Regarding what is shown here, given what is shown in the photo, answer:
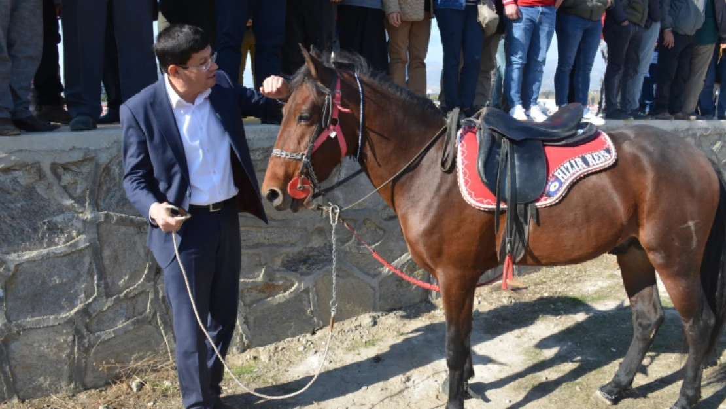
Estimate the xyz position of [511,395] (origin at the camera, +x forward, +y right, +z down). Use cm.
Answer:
(348, 95, 122)

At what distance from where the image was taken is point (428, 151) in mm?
2934

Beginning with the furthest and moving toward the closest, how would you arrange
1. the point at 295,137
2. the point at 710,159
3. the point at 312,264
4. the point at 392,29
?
the point at 392,29 → the point at 312,264 → the point at 710,159 → the point at 295,137

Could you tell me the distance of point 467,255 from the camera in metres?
2.90

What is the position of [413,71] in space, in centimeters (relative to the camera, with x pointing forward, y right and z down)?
(527, 48, -128)

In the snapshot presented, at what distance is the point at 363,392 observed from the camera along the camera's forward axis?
3.52 metres

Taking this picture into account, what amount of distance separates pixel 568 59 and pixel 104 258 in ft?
15.9

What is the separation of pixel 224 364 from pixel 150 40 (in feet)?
7.65

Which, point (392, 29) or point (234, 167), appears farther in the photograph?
point (392, 29)

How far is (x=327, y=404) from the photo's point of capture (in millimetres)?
3389

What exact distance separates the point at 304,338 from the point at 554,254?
2.00 meters

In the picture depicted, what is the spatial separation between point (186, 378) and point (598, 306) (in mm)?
3531

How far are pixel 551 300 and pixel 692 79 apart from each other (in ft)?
13.7

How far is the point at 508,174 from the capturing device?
111 inches

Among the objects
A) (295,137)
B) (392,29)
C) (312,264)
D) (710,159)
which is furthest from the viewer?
(392,29)

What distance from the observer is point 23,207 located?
2.99m

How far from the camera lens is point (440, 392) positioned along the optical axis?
3467mm

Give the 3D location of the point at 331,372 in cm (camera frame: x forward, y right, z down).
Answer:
(376, -22, 116)

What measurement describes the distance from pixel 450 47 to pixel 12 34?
343cm

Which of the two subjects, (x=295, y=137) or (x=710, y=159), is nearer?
(x=295, y=137)

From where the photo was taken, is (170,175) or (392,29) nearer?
(170,175)

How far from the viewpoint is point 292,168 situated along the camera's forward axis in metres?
2.65

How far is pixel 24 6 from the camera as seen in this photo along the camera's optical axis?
3346mm
